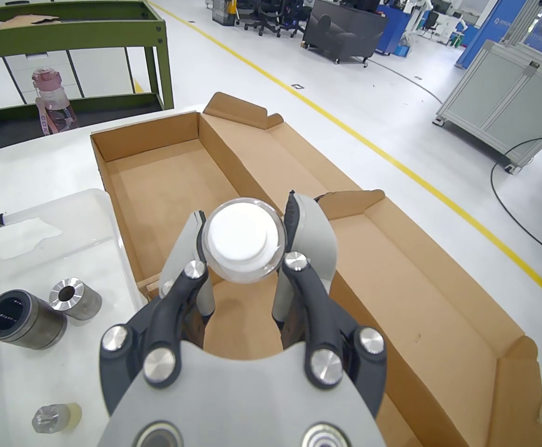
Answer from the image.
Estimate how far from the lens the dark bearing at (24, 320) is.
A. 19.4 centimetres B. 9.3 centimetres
A
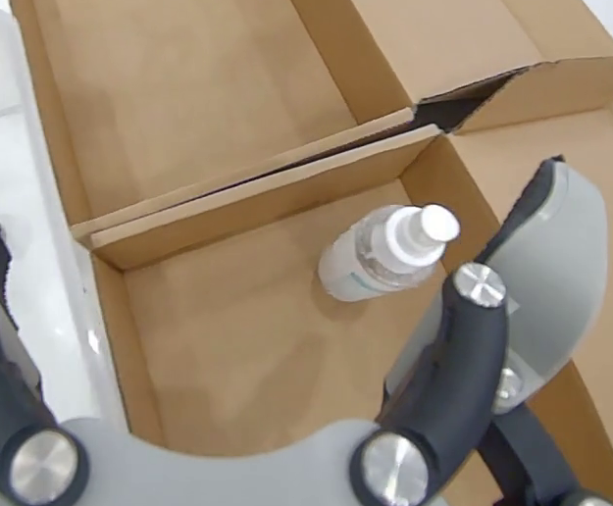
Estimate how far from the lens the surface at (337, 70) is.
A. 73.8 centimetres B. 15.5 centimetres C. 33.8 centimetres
C
